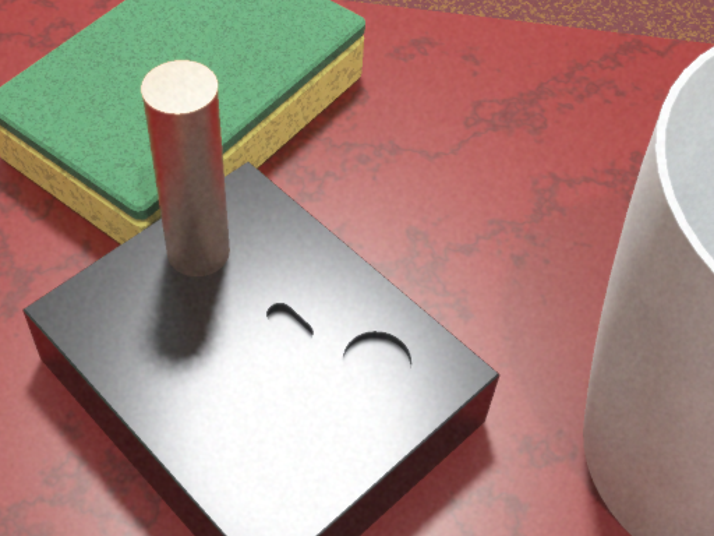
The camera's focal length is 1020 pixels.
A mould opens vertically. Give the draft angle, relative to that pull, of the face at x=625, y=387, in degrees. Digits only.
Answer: 6
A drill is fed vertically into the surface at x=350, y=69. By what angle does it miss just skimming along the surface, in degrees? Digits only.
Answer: 0
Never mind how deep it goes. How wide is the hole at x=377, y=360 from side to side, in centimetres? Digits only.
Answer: 1.8
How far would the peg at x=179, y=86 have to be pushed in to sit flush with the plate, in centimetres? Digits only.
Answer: 6.2
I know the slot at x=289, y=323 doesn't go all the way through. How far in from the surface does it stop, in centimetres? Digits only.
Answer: 0.4
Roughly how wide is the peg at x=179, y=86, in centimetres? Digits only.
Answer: 1.7
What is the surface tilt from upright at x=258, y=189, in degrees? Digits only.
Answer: 90
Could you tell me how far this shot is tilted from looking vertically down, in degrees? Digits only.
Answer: 36
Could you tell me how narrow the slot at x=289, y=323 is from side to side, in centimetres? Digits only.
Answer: 0.7
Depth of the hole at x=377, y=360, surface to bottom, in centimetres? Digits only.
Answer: 0.3
